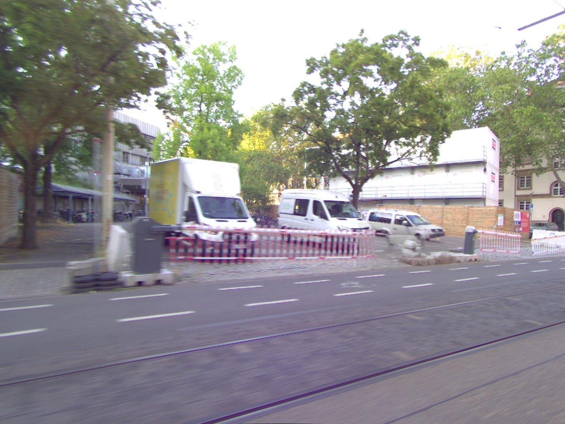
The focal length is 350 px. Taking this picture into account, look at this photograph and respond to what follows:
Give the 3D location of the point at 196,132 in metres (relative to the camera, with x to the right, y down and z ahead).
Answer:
(-6.25, -5.55, 25.36)

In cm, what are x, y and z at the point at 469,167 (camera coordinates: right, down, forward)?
(1570, -360, 2929)

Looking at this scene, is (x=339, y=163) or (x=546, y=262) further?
(x=339, y=163)

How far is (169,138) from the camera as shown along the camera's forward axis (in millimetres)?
25553

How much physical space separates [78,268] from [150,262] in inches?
53.6

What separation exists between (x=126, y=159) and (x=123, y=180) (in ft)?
35.2

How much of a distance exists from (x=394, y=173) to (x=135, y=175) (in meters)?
31.8

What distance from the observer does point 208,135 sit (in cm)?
2428

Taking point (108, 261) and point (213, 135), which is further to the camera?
point (213, 135)

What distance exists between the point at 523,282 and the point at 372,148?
11.6m

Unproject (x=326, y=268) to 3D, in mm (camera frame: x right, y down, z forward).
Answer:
(1191, 1489, 9488)

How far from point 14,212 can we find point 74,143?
5.57 metres

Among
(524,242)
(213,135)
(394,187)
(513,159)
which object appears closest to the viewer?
(524,242)

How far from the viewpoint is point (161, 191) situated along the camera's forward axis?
13773mm

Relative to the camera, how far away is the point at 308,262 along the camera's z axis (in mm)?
10193

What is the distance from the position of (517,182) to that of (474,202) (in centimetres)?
2386

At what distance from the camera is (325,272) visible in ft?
28.5

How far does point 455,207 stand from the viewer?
28816 millimetres

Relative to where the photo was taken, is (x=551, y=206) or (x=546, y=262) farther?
(x=551, y=206)

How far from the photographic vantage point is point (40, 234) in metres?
14.1

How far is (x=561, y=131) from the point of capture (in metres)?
34.6

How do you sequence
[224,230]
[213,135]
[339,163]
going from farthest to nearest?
[213,135] → [339,163] → [224,230]

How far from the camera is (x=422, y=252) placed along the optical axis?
44.1 feet
